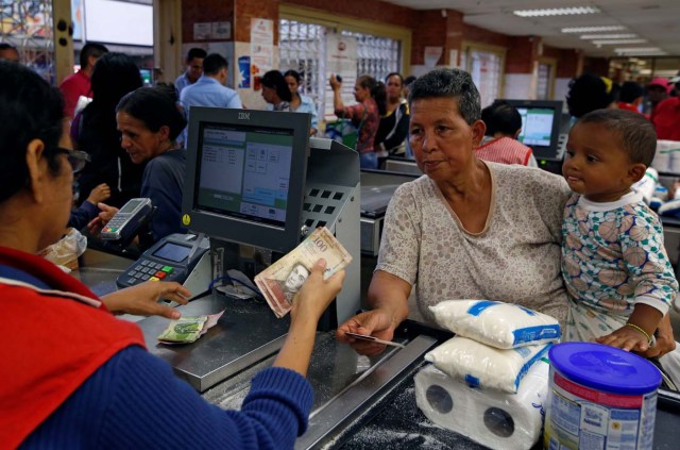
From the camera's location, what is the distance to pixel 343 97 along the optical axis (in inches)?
326

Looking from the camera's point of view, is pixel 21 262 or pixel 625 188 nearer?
pixel 21 262

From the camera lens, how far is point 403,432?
93cm

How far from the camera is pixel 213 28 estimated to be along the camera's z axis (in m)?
6.02

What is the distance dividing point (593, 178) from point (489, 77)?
11.7m

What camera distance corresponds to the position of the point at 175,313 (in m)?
1.17

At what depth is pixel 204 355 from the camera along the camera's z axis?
1.11 meters

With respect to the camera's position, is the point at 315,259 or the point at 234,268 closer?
the point at 315,259

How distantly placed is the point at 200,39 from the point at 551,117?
12.1ft

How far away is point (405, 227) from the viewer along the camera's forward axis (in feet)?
4.80

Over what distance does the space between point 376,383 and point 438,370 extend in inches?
5.3

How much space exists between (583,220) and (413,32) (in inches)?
350

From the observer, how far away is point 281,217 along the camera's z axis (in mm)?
1233

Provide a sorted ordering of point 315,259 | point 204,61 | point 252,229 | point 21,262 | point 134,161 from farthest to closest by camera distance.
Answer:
point 204,61 → point 134,161 → point 252,229 → point 315,259 → point 21,262

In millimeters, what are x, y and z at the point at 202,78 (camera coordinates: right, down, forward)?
(-1138, -1213, 4746)

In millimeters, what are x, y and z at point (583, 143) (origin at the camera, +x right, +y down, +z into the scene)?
(601, -202, 1414)

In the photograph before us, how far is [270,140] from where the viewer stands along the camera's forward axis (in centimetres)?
123

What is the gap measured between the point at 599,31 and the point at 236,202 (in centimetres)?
1251

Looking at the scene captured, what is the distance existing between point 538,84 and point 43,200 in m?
15.9

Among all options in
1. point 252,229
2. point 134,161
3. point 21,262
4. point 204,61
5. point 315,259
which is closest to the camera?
point 21,262

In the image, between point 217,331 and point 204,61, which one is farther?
point 204,61

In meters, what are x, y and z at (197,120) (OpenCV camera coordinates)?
(-0.34, -0.25, 1.37)

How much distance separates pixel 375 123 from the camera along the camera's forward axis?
18.0 ft
